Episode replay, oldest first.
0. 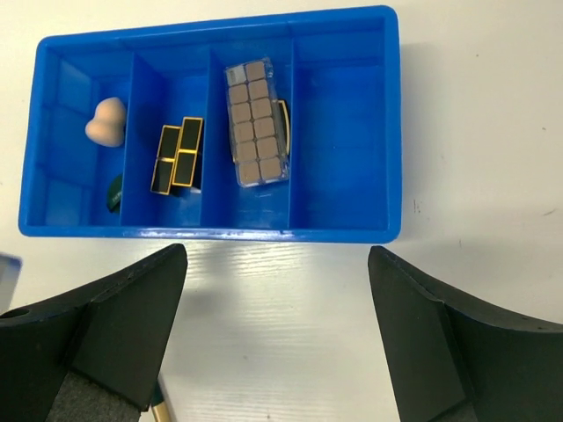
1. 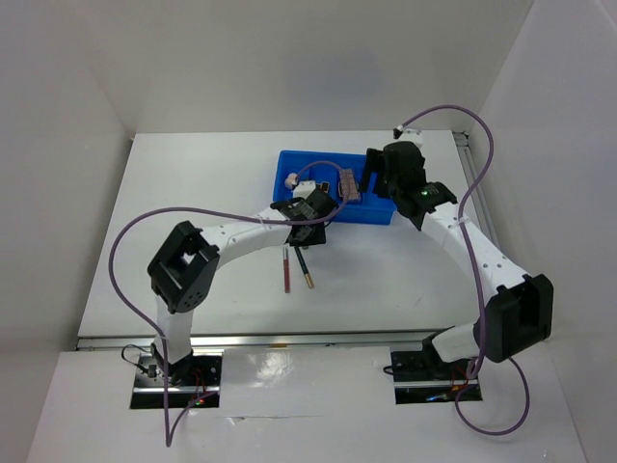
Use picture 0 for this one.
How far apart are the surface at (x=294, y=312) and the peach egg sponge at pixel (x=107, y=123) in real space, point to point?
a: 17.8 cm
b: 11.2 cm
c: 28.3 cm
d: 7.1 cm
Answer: c
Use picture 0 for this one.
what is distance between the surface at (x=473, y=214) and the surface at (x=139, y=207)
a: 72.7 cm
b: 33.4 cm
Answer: b
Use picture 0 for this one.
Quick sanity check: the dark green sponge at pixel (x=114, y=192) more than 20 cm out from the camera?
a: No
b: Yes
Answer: b
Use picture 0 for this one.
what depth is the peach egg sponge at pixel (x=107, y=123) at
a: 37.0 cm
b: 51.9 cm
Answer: a
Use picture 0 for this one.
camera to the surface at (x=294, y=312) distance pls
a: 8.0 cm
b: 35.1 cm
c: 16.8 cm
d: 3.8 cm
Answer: b
